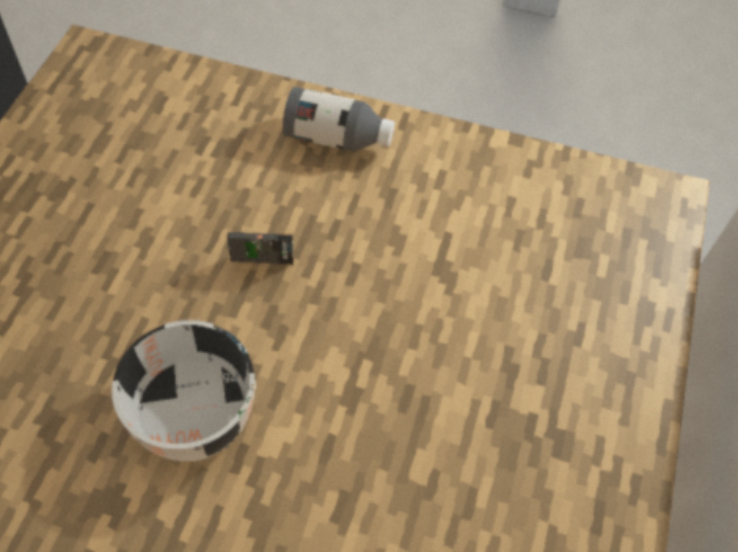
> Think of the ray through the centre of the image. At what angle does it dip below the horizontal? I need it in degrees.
57 degrees
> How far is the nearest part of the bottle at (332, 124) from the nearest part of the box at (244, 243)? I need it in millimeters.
154 millimetres
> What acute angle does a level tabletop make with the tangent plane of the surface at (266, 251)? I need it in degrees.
90 degrees
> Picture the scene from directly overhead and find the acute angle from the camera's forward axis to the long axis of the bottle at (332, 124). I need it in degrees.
79 degrees
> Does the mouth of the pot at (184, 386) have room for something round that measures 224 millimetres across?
Nope
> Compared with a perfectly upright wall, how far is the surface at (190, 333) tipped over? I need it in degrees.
5 degrees
